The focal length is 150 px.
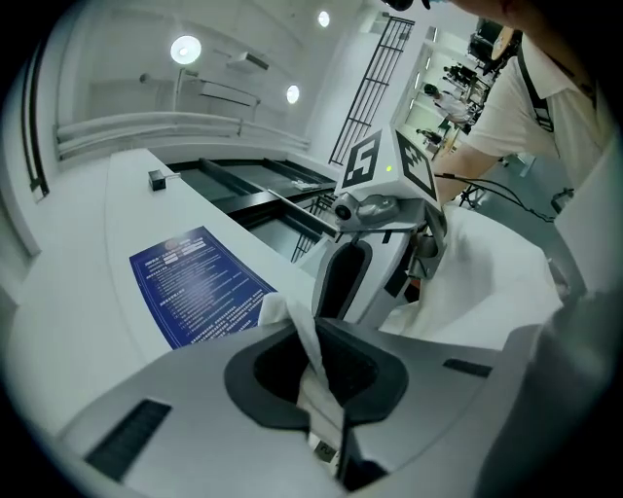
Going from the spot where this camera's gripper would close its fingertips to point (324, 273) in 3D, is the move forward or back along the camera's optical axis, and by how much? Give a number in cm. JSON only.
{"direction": "forward", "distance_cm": 4.3}

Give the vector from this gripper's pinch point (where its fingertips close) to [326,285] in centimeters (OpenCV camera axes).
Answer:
(0.9, -1.4, 3.5)

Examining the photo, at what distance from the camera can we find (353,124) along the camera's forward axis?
3828mm

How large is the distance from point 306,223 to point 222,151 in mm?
2457

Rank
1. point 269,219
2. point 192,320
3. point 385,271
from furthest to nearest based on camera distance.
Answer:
point 269,219 → point 192,320 → point 385,271

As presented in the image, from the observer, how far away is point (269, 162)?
3335 millimetres

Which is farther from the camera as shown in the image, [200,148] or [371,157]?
[200,148]

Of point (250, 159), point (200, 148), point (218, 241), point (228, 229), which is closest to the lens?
point (218, 241)

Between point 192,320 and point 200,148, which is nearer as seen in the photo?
point 192,320

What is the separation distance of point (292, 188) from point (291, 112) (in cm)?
377.1

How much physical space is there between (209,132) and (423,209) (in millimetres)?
3552

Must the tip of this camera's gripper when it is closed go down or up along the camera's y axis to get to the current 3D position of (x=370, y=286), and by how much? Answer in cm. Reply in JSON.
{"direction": "up", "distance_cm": 2.4}

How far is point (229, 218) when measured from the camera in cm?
62.6

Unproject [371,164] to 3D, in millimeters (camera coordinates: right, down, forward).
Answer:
(53, -71, 112)

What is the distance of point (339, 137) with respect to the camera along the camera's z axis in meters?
4.21

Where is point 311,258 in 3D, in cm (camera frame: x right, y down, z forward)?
(1.1, 9.2, 118.4)

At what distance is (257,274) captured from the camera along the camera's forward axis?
1.482ft

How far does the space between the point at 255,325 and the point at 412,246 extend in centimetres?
37.1

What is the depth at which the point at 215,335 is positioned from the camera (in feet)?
0.91

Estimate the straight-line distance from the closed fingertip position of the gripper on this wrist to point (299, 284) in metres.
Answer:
0.39

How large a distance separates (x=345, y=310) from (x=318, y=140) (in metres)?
5.89

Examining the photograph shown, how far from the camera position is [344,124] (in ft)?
12.94

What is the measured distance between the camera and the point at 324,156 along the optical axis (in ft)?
15.52

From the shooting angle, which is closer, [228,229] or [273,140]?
[228,229]

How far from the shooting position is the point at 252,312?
1.158 feet

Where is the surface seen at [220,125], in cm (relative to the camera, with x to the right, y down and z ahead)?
(-175.1, -238.5, 213.9)

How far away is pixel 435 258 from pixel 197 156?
3.24m
